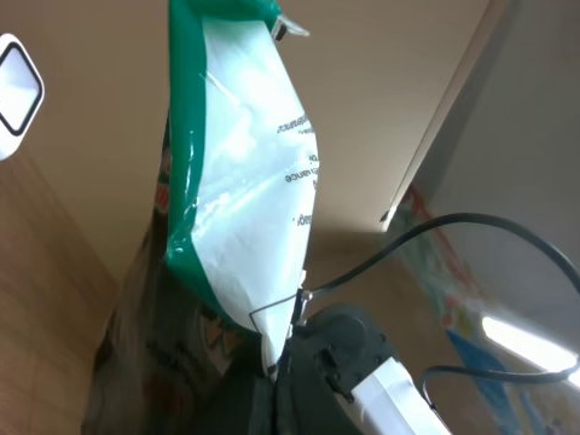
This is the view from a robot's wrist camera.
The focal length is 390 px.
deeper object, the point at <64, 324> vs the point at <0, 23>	The point at <64, 324>
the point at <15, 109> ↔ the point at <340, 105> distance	501 mm
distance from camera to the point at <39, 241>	563 mm
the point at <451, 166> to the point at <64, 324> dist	2353 mm
